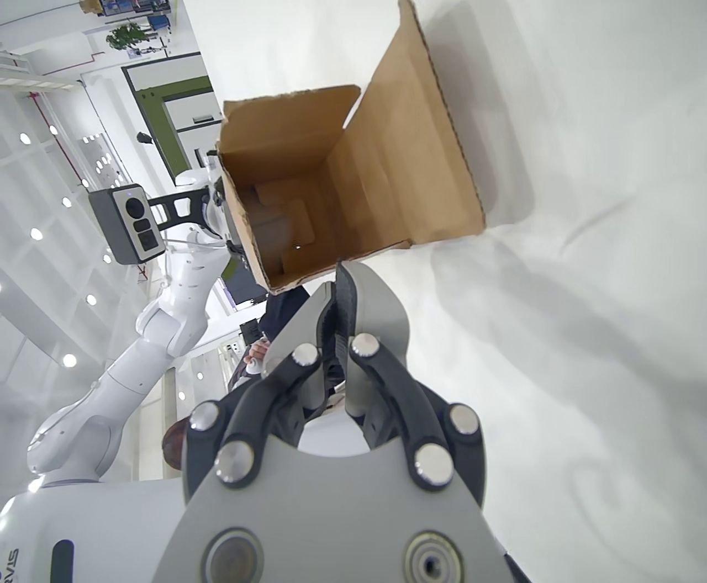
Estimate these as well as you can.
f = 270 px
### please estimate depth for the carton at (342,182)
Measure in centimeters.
17.7

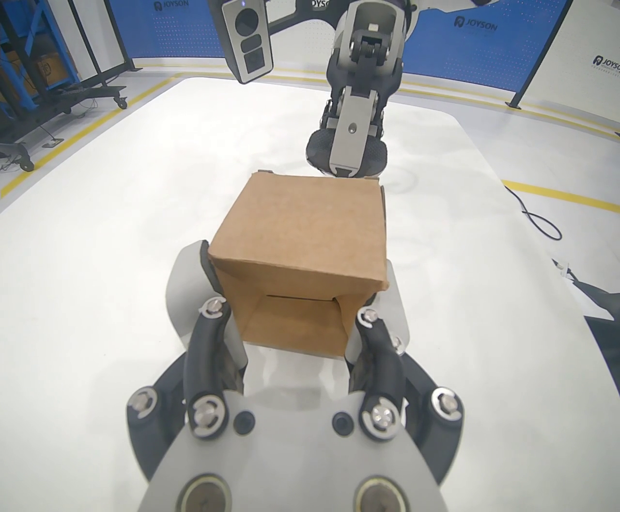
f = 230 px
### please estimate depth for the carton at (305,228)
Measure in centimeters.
11.0

